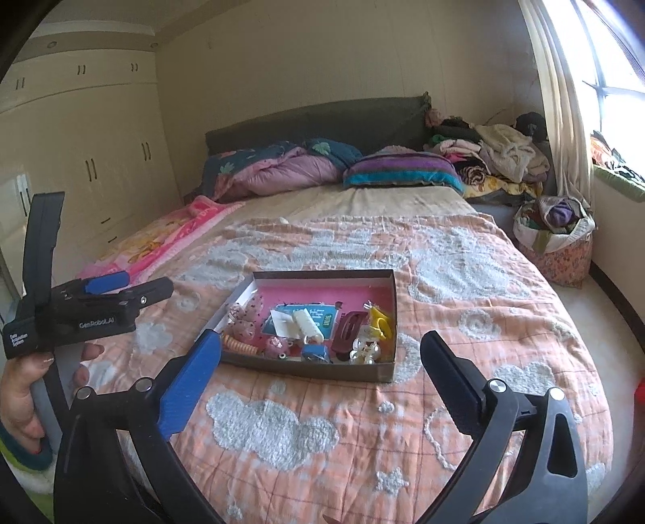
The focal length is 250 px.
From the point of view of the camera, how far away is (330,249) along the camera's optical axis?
65.2 centimetres

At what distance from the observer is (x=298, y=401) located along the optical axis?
283mm

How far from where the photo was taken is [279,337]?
0.34 metres

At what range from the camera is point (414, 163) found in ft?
3.71

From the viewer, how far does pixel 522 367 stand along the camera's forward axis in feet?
0.78

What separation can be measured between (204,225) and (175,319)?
681 millimetres

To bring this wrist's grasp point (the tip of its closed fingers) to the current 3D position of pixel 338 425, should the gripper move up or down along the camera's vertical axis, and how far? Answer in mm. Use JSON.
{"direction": "down", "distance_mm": 152}

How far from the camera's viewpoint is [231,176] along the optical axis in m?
1.33

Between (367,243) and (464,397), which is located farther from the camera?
(367,243)

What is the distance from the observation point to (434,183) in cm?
111.4

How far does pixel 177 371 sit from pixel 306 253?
558mm

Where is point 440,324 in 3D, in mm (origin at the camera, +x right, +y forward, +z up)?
(188, 349, -94)

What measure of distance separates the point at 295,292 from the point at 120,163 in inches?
103.30

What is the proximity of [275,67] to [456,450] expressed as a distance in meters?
2.77

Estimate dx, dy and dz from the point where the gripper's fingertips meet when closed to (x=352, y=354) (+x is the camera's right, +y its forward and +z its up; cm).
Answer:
(3.9, 17.1, -7.9)

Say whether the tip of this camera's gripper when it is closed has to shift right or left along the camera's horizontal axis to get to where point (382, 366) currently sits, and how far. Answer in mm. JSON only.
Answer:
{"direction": "right", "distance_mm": 72}

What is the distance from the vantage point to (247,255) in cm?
69.0

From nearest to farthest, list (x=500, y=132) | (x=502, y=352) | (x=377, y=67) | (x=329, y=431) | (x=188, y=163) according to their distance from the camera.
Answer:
(x=329, y=431) → (x=502, y=352) → (x=500, y=132) → (x=377, y=67) → (x=188, y=163)

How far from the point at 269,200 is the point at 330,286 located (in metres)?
0.96

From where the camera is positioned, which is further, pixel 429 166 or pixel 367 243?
pixel 429 166

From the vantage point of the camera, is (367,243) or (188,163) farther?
(188,163)

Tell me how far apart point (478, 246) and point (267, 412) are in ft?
1.96

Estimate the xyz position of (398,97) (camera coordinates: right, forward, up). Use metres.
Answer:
(0.694, 1.761, 1.489)

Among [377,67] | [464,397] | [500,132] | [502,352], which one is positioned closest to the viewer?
[464,397]

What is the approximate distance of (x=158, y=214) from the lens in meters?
2.38

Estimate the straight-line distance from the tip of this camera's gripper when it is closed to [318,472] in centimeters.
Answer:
19.8

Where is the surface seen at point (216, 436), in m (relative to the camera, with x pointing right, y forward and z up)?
(-0.133, 0.240, -0.220)
